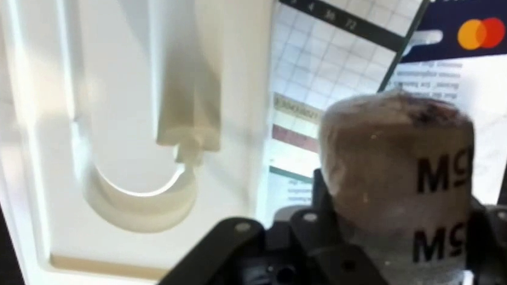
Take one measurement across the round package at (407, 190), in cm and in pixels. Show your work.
True span ≈ 4.4 cm
Opposite edges: (328, 190), (471, 190)
Span in pixels = 471 − 328 = 143 px
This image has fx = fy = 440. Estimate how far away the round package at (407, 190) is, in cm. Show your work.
Distance = focal length × true span ÷ span in pixels = 440 × 4.4 ÷ 143 = 13.5 cm
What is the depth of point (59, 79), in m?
0.167
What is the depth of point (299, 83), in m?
0.172
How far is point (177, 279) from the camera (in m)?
0.099
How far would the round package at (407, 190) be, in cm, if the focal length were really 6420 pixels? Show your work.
Distance = focal length × true span ÷ span in pixels = 6420 × 4.4 ÷ 143 = 197.5 cm
